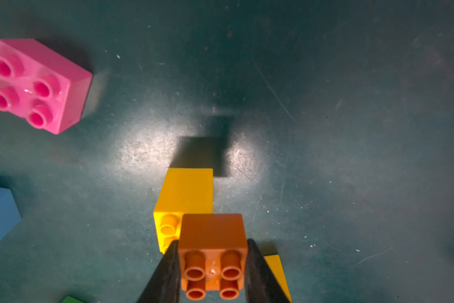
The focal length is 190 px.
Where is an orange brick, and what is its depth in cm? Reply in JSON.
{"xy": [213, 243], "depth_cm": 8.4}
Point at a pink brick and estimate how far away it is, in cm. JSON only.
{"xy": [41, 85], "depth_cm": 8.6}
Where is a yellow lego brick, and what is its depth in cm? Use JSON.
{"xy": [185, 196], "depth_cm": 10.8}
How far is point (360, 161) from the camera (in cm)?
12.4
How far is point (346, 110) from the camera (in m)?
0.11
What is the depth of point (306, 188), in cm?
13.5
